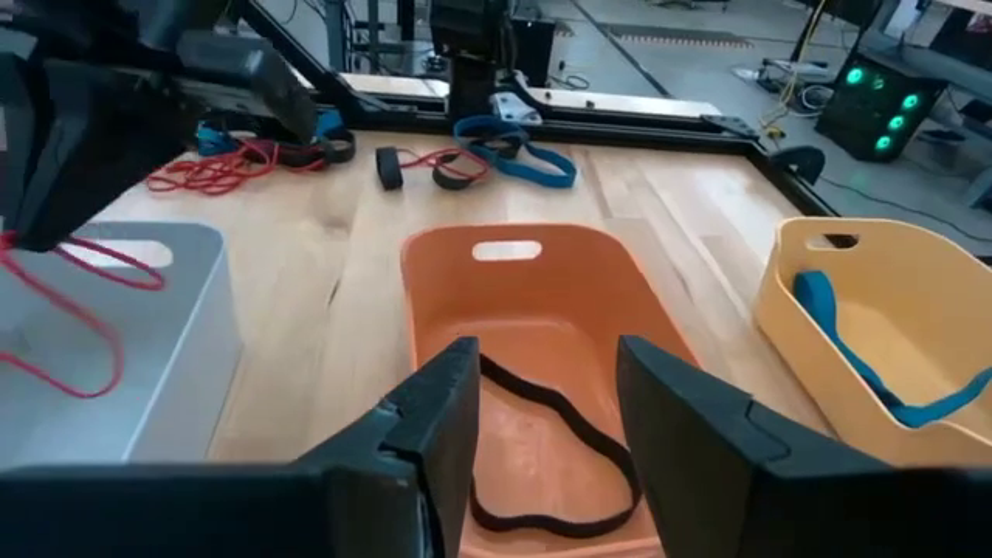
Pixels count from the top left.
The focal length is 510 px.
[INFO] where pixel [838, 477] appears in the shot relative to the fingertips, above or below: below
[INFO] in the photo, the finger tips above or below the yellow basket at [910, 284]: below
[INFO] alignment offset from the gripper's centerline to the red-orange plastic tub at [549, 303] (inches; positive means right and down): (1, 4)
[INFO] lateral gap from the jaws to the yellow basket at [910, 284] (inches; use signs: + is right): 12
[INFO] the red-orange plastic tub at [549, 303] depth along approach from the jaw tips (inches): 9
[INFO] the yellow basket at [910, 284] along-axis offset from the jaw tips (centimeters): 27
